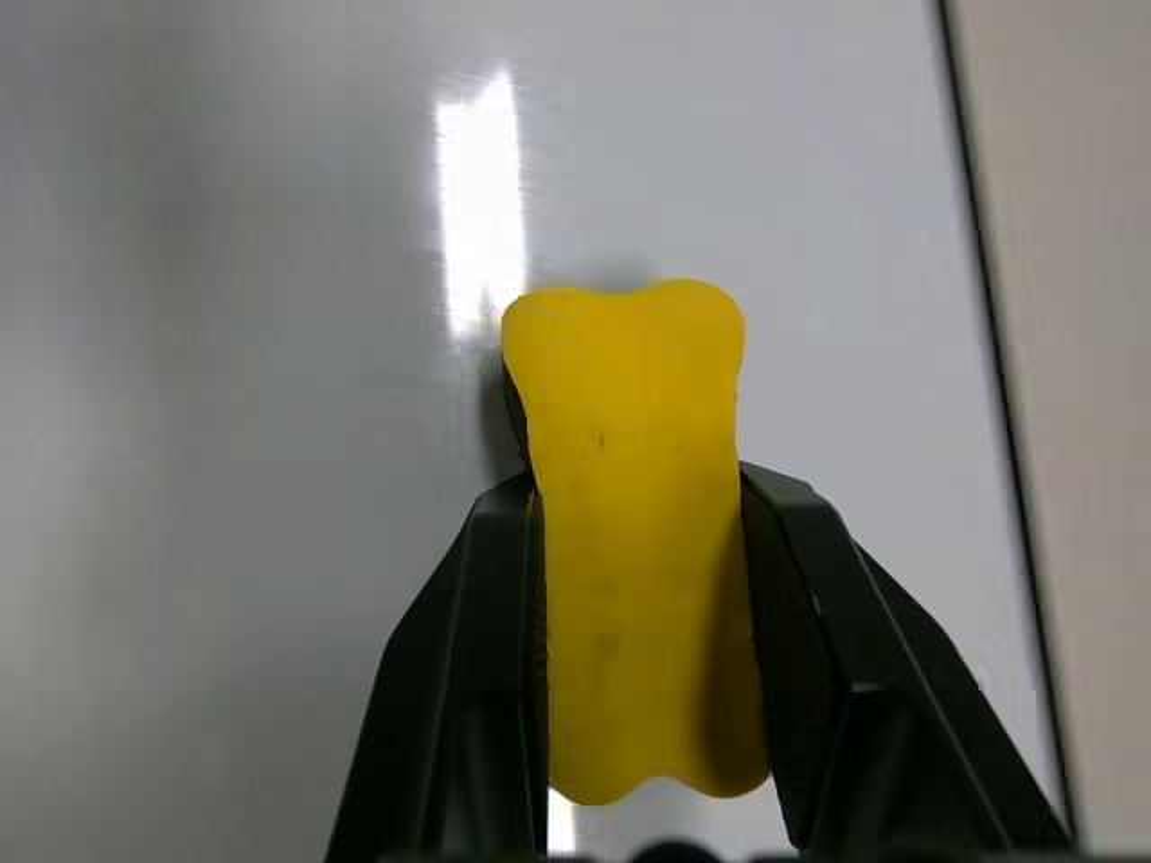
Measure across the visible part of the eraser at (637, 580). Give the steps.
Physical size ≈ 6.0 cm
Edges: (620, 291), (649, 779)
Apparent size = sqrt((649 - 620)^2 + (779 - 291)^2) = 489 px
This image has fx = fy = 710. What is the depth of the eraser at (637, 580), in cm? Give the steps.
Distance = focal length * physical size / apparent size = 710 * 6.0 / 489 = 8.7 cm
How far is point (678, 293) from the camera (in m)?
0.095
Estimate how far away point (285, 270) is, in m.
0.114
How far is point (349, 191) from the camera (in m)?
0.118
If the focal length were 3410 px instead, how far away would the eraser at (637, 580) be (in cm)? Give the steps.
Distance = focal length * physical size / apparent size = 3410 * 6.0 / 489 = 41.8 cm
